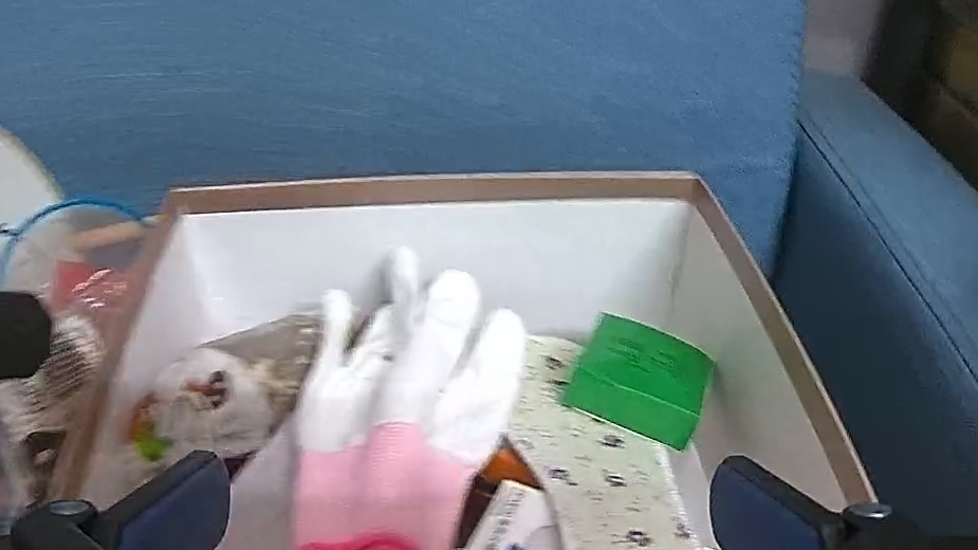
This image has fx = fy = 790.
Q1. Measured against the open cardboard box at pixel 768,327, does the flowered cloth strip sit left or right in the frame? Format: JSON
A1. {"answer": "left"}

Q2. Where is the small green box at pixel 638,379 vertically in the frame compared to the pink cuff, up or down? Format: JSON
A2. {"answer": "up"}

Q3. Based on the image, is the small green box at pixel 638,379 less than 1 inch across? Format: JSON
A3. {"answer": false}

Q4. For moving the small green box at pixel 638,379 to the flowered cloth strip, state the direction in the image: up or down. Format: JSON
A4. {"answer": "down"}

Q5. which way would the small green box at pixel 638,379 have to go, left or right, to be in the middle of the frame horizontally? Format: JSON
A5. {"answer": "left"}

